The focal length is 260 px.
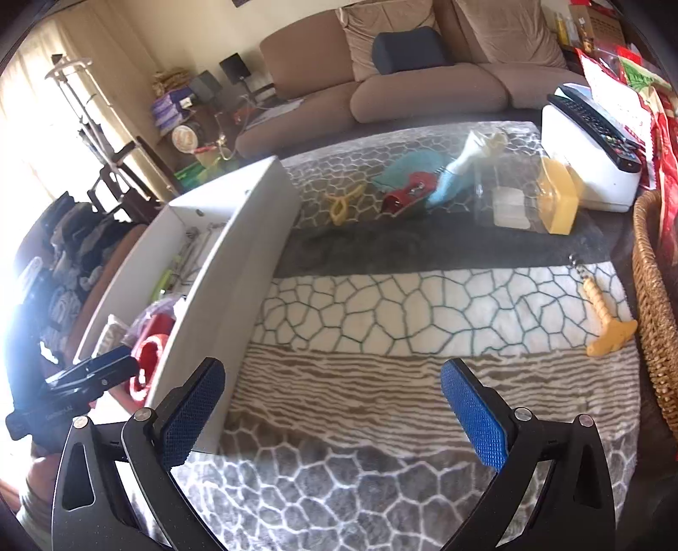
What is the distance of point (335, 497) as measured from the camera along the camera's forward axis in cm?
15.9

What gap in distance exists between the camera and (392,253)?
0.967 feet

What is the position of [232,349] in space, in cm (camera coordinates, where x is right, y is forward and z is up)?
(-11.1, 26.5, -7.5)

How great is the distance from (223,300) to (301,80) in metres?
1.521

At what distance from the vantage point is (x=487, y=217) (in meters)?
0.270

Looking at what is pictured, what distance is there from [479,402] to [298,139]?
1154 millimetres

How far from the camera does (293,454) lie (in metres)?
0.196

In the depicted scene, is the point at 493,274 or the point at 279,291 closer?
the point at 493,274

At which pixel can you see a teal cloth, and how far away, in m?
(411, 168), 0.354 m

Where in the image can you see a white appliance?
(589, 148)

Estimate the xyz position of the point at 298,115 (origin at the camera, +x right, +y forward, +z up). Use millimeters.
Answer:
(-150, 958, 717)

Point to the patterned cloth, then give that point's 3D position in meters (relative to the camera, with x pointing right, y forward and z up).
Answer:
(424, 305), at (0.088, 0.240, -0.024)

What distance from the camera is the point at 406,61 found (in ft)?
2.792

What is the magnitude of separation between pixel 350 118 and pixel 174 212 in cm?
76.1

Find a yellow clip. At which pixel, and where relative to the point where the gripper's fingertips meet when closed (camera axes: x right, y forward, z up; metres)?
[343,201], offset (0.014, 0.244, 0.153)

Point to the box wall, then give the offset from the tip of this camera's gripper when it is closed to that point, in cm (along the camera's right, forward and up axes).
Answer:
(237,271), offset (-10.9, 15.2, 4.7)

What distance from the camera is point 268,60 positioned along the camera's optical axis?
1152 millimetres

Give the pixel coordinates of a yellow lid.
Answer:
(561, 199)

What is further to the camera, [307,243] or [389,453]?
[307,243]

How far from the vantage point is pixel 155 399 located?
165 millimetres

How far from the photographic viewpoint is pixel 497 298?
0.212m

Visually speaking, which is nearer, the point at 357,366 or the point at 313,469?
the point at 313,469

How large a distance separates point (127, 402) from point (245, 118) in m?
1.388
